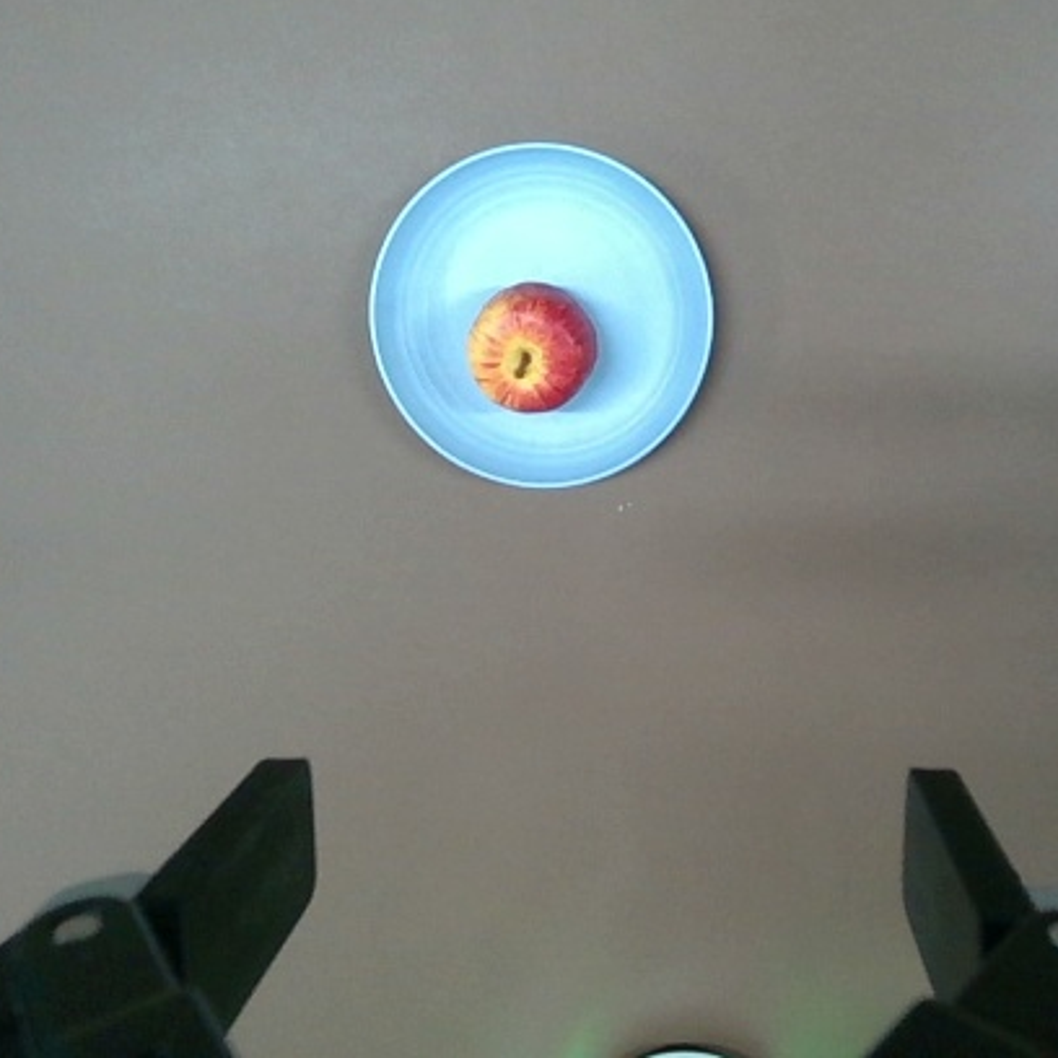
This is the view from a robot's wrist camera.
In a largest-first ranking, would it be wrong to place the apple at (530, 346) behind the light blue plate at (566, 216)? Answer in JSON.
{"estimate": "no"}
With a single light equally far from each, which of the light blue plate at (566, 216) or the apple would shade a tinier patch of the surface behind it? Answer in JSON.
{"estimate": "the apple"}
